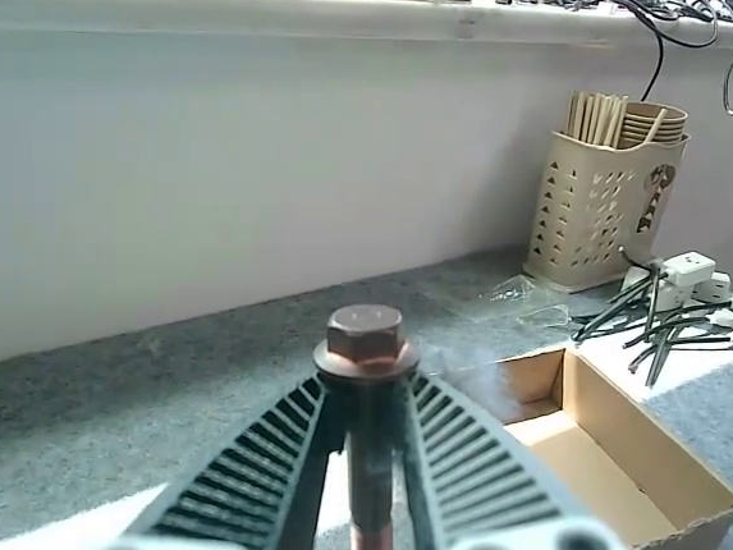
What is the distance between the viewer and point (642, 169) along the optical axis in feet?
1.914

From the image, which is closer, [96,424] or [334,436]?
[334,436]

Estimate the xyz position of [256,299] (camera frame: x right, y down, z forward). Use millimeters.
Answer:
(-105, 24, 553)

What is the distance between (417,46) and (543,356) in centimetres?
29.0

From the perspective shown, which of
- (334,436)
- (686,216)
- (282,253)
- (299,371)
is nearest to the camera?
(334,436)

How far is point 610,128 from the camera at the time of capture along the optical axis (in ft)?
1.952

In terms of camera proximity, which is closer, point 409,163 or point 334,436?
point 334,436

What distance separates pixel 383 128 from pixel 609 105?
0.245 metres

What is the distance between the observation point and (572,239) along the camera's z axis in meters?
0.596

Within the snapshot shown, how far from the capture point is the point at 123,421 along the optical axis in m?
0.406

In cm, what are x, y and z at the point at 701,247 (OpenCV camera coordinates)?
(54.0, -4.4, 91.9)

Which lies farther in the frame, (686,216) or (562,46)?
(686,216)

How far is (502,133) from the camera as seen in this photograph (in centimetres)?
61.5

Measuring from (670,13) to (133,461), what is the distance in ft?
2.305

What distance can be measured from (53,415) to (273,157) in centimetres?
25.6

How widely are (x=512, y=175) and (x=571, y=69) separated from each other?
126mm

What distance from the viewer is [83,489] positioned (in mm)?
353

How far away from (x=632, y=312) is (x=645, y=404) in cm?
15.0

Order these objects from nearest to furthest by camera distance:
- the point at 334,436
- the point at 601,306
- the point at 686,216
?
the point at 334,436 < the point at 601,306 < the point at 686,216

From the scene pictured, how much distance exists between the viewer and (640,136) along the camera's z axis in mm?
595

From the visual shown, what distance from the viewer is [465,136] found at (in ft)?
1.937

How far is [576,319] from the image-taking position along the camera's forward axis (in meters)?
0.549

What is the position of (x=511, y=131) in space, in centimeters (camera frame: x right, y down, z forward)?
(15.6, -15.5, 62.1)
